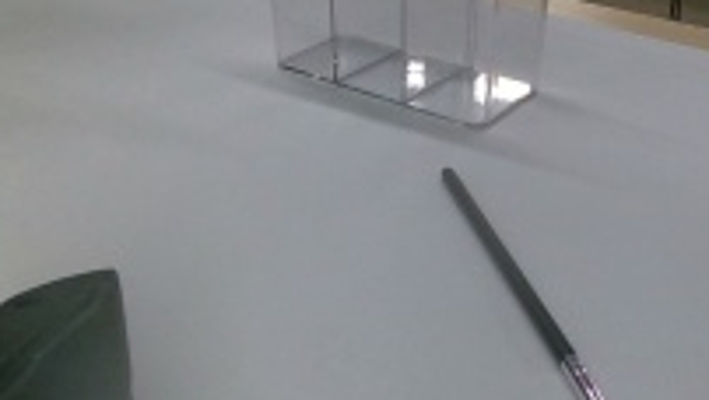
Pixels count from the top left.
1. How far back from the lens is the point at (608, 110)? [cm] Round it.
Approx. 35 centimetres.
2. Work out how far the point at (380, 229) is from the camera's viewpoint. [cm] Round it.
Approx. 27 centimetres.
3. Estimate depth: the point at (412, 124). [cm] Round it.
Approx. 35 centimetres.
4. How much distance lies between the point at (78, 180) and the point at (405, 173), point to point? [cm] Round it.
Approx. 13 centimetres.
